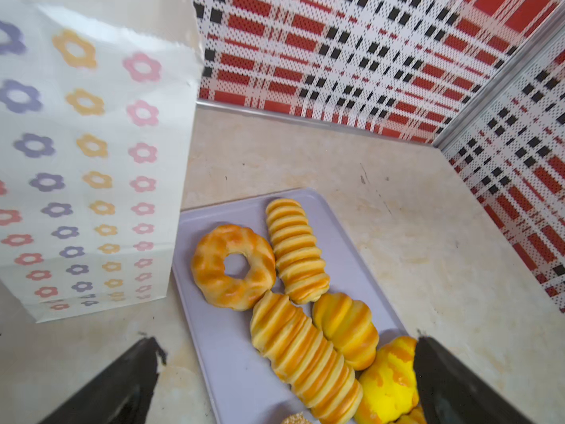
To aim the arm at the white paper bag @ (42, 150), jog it 11.4 centimetres left and 5.0 centimetres up.
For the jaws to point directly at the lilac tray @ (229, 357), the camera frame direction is down.
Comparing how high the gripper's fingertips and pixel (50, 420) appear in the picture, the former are higher.
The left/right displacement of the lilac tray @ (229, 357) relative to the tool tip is 5.9 centimetres left.
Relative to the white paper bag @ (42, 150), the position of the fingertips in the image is lower.
